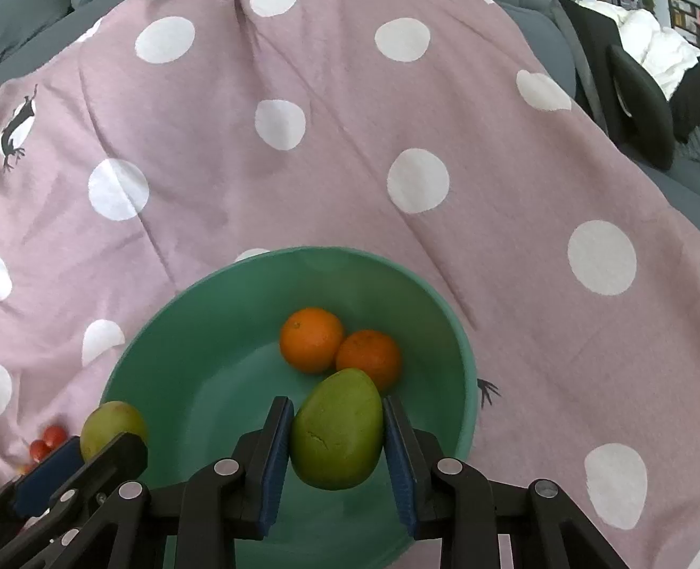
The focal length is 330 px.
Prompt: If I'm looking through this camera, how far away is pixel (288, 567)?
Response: 12 centimeters

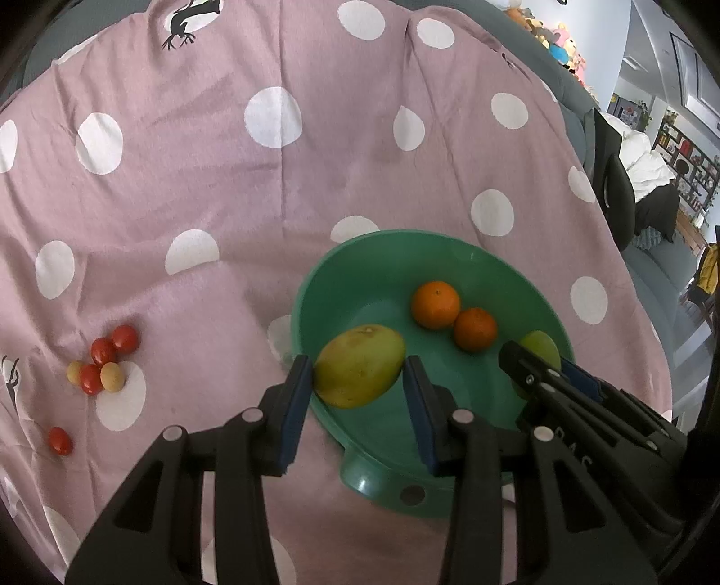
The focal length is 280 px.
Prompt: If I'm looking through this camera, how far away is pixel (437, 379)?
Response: 23 centimeters

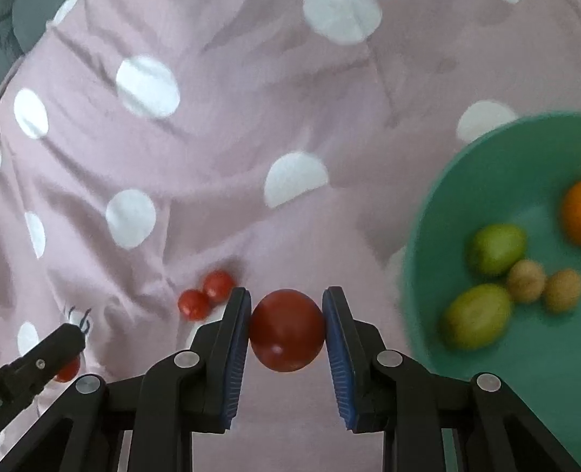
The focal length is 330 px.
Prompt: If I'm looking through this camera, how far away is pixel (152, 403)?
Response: 6 centimeters

